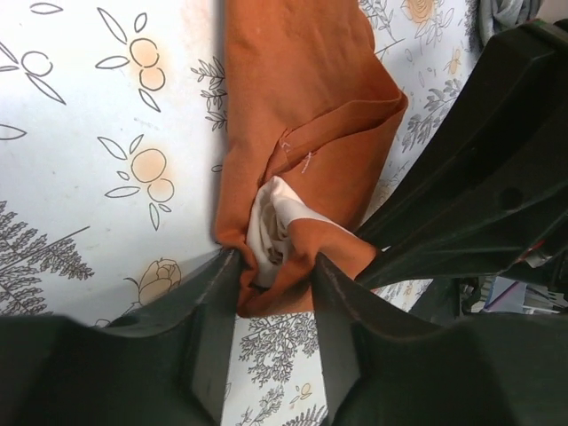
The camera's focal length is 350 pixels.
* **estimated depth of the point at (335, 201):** 177 millimeters
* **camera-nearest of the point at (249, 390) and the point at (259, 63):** the point at (259, 63)
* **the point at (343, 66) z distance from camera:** 169 millimeters
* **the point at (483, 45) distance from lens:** 306 millimeters
